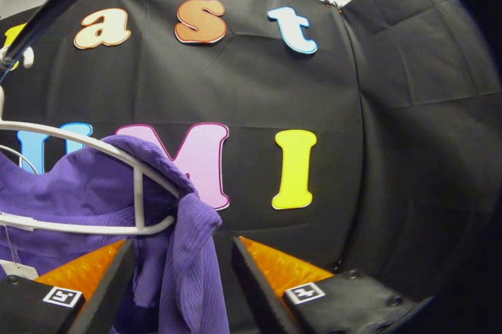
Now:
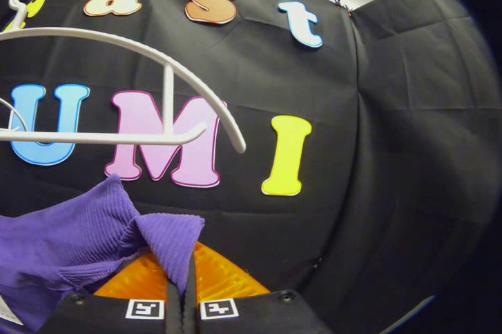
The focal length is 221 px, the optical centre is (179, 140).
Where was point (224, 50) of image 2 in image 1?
[219, 70]
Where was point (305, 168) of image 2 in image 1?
[314, 179]
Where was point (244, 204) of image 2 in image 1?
[256, 221]
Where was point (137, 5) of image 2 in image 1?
[126, 33]
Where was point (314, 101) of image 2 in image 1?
[316, 110]
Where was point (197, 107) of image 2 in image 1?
[199, 134]
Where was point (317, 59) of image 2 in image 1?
[314, 65]
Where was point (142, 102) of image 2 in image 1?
[145, 135]
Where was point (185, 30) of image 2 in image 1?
[177, 53]
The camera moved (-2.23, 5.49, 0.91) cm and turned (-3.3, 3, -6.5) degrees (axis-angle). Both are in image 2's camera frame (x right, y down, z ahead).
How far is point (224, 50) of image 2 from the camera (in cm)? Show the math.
In image 1: (219, 70)
Lens distortion: too large to triangulate
Estimated depth ≈ 66.6 cm
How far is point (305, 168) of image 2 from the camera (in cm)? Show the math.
In image 1: (314, 179)
Lens distortion: too large to triangulate
Estimated depth ≈ 65.8 cm
